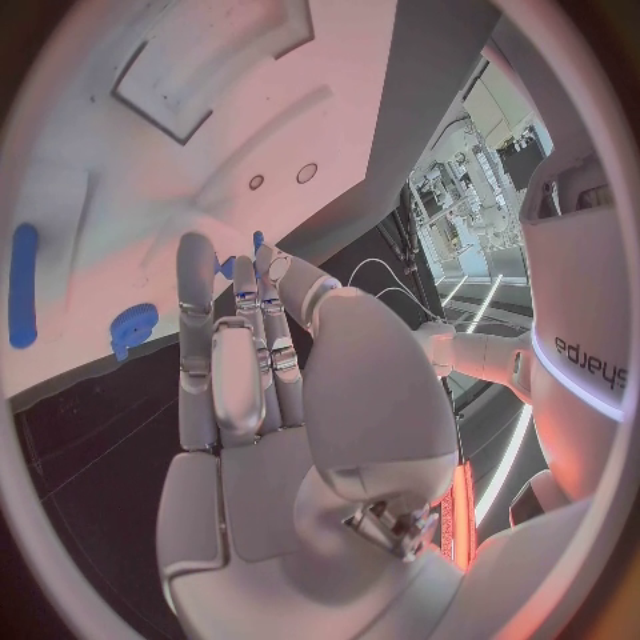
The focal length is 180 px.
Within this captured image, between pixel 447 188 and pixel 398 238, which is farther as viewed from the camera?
pixel 447 188

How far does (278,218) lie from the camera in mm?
195

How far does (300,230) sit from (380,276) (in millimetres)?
492

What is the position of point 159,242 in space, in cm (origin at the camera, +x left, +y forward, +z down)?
(11.7, 10.2, -4.7)

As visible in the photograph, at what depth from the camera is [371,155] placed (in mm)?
180

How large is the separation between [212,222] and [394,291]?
69.3 cm

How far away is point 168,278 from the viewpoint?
0.144 metres

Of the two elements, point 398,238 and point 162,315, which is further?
point 398,238

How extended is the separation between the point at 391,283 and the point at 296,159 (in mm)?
646

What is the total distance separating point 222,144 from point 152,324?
0.593ft

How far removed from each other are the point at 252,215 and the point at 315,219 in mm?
137

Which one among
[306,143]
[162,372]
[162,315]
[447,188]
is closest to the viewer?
[306,143]

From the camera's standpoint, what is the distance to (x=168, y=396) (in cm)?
61.8

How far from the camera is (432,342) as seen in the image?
39.8 centimetres

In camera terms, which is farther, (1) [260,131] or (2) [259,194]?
(2) [259,194]

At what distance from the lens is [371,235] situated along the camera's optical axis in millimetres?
655

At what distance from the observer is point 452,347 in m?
0.374

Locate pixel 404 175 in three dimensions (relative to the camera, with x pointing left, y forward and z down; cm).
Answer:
(-19.0, 30.0, -23.9)

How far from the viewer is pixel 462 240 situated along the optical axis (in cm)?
277.7

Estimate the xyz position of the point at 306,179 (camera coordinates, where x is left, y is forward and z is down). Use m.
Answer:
(0.007, 0.156, -0.109)

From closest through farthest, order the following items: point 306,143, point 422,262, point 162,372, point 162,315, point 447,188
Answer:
point 306,143, point 162,315, point 162,372, point 422,262, point 447,188

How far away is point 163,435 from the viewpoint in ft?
1.740

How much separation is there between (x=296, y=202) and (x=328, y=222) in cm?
15.0
